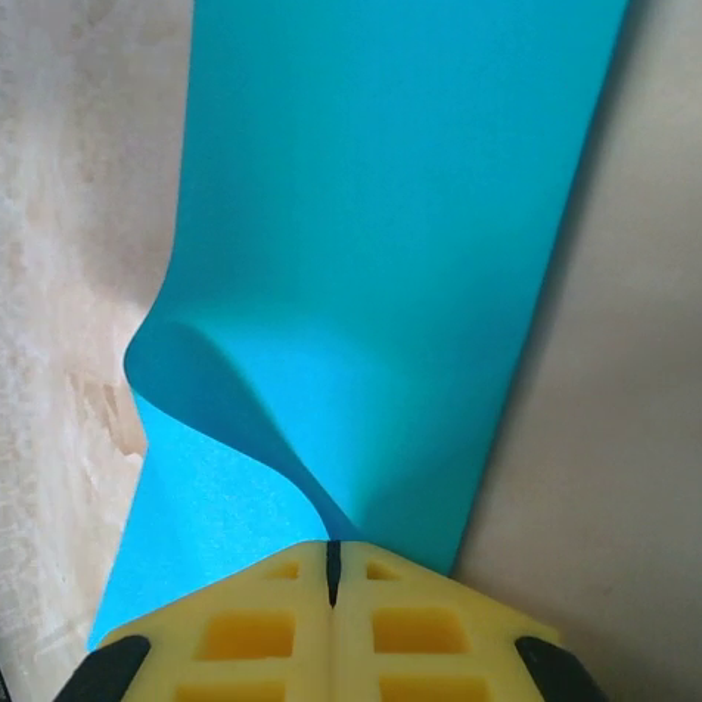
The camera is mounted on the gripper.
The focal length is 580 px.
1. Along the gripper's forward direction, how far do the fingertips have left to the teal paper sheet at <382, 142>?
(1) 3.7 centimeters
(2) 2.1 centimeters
2
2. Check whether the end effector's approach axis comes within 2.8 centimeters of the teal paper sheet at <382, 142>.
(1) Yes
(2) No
2
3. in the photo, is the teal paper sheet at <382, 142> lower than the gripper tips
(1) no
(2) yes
1
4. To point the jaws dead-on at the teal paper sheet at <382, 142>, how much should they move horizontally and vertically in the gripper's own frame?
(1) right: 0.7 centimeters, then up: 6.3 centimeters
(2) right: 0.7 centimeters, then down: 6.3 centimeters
1
